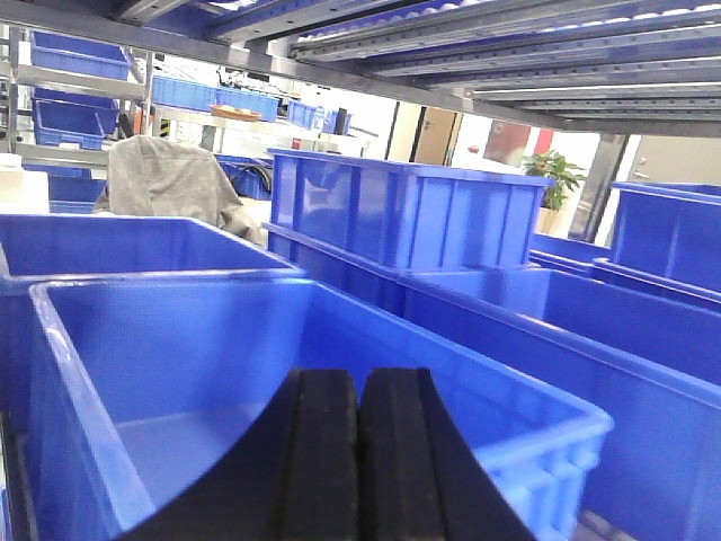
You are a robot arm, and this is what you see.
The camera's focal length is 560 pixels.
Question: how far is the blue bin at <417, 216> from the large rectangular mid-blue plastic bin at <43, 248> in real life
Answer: 62.0 centimetres.

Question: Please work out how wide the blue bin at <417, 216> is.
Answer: 15.8 centimetres.

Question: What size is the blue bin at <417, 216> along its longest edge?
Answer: 49.5 centimetres.

